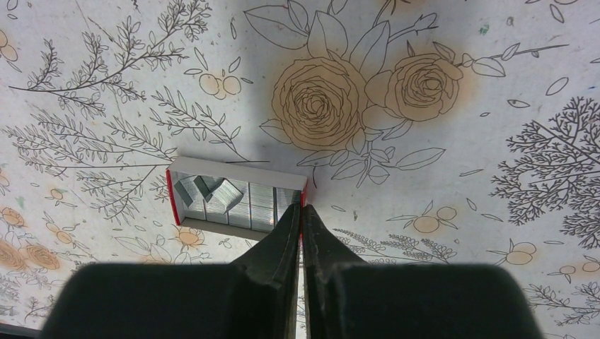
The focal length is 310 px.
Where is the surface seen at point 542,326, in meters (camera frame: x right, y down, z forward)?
(0.132, 0.085, 0.167)

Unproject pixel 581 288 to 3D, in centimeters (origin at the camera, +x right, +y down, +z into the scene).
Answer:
(13.7, 5.7, 14.9)

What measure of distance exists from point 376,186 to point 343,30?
6.9cm

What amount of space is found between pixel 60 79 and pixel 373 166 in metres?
0.155

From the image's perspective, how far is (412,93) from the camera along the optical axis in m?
0.118

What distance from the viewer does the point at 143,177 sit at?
170mm

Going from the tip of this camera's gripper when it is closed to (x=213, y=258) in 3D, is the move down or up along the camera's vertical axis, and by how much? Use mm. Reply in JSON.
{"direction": "down", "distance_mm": 36}

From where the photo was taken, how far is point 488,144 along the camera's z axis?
122 mm

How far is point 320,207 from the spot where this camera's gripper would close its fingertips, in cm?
1.1

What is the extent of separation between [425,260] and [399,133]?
2.96 inches

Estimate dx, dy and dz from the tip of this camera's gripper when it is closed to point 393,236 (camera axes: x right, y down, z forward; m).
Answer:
(0.047, 0.014, 0.006)

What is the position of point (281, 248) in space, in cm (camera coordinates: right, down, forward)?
(-0.6, 2.2, 9.0)

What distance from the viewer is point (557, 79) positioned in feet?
0.346

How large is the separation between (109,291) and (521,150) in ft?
0.461

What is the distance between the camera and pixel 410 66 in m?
0.113

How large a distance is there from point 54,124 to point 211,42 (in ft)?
0.354

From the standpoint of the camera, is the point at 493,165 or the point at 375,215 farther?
the point at 375,215

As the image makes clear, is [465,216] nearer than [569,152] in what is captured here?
No

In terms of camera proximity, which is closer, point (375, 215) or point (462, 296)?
point (462, 296)

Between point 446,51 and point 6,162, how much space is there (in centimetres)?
24.9

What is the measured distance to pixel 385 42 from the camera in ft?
0.362

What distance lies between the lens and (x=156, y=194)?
0.572 ft

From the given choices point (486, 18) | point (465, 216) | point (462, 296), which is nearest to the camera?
point (462, 296)

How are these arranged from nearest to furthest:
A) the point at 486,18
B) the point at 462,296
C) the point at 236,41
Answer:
the point at 462,296
the point at 486,18
the point at 236,41

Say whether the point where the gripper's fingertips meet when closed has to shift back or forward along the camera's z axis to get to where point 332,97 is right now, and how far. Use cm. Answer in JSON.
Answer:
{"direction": "back", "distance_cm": 2.4}

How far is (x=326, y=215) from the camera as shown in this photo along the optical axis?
6.19 inches

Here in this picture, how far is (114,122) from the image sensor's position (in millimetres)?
154
